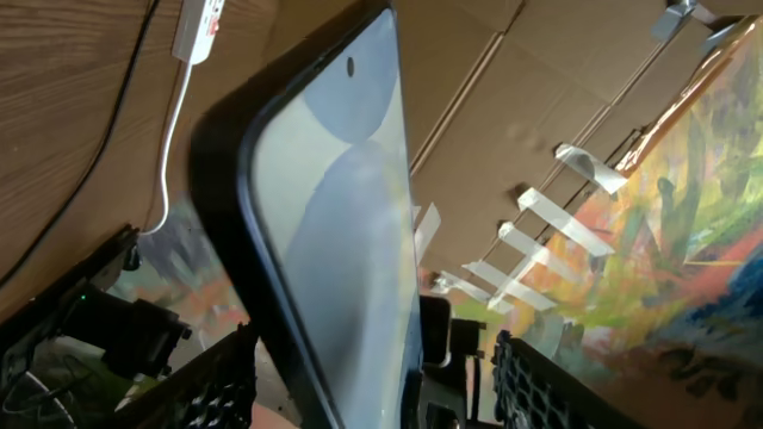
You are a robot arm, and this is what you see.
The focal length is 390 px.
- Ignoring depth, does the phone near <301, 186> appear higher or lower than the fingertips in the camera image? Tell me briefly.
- The phone near <301, 186> is higher in the camera image.
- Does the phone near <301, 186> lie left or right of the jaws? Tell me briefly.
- Left, no doubt.
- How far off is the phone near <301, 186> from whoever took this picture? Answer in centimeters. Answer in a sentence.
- I'd say 5.6cm.
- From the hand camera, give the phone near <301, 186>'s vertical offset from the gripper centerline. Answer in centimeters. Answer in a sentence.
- I'd say 5.1cm up.
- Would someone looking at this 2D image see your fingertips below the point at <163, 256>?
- Yes.
